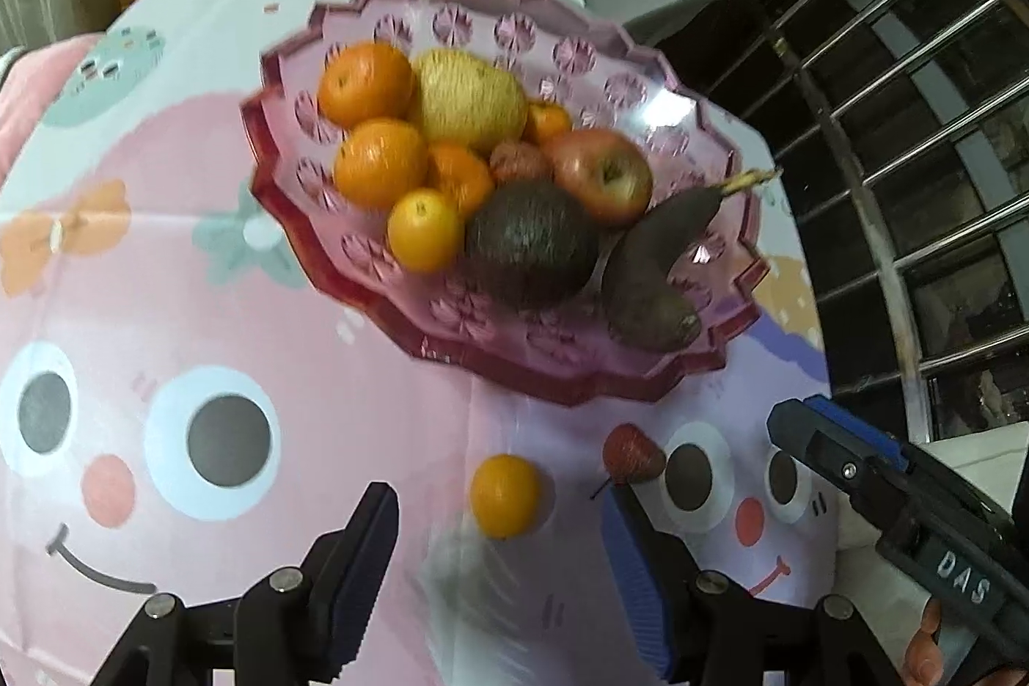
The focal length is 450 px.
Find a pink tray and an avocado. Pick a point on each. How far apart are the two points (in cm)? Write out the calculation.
Pink tray: pixel (571, 59), depth ~ 24.6 cm
Avocado: pixel (531, 245), depth ~ 15.9 cm
Difference in the image plane ~ 17.2 cm
Depth difference = 24.6 - 15.9 = 8.7 cm
Distance = sqrt(difference in the image plane**2 + depth difference**2) = sqrt(17.2**2 + 8.7**2) = 19.3 cm
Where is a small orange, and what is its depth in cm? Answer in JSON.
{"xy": [380, 162], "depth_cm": 15.7}
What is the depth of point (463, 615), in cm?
18.9
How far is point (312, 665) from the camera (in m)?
0.062
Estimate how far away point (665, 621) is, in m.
0.068
